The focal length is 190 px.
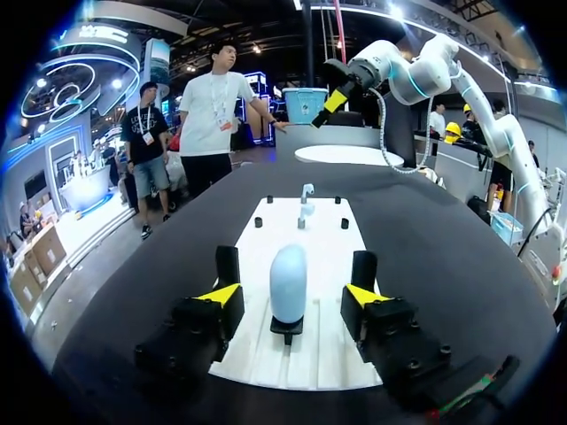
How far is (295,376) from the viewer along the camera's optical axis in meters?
0.084

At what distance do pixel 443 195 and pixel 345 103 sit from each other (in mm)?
351

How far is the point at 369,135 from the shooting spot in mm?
1228

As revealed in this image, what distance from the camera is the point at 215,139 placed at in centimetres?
102.3

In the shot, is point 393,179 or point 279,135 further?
point 279,135

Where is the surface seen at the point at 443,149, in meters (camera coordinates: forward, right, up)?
(1.477, 1.699, 0.759)

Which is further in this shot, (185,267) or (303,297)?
(185,267)

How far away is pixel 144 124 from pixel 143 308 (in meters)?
1.851

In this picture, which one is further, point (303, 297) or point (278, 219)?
point (278, 219)

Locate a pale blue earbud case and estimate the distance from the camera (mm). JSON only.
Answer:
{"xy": [288, 282], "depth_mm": 100}

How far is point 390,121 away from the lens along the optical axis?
0.985m

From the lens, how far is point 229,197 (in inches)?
15.21

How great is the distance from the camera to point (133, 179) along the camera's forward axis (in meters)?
1.885

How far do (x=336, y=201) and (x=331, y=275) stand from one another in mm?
174

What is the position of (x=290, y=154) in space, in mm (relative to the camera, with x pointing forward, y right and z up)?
(1354, -14, 469)

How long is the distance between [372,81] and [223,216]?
1.397ft

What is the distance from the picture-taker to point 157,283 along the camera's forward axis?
15.8cm

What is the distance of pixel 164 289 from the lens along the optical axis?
0.496ft
